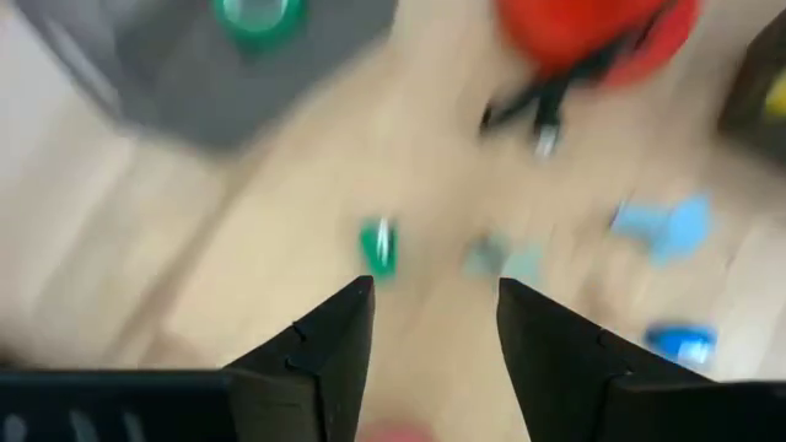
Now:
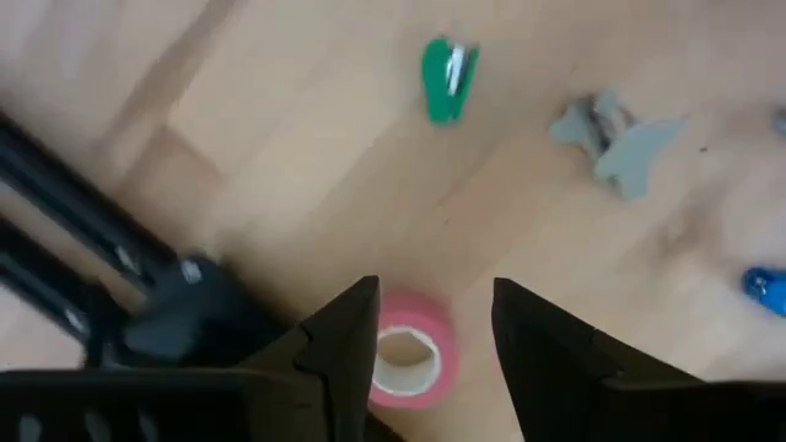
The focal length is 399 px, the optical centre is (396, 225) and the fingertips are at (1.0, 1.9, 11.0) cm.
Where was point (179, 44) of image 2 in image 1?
[178, 258]
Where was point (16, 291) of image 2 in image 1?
out of view
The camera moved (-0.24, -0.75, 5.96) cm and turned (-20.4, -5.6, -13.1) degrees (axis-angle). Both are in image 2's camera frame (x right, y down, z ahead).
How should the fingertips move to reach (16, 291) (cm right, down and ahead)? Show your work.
Match in image 1: out of view, so can't triangulate
Depth by eye: about 22.7 cm
Right of the camera: about -21.9 cm
Down from the camera: about 3.8 cm
From the fingertips = (right, down, depth) - fingertips = (-21.9, 3.8, 22.7) - (1.0, 1.9, 11.0) = (-22.9, 1.9, 11.7) cm
If I closed now, would that point be between the fingertips? no
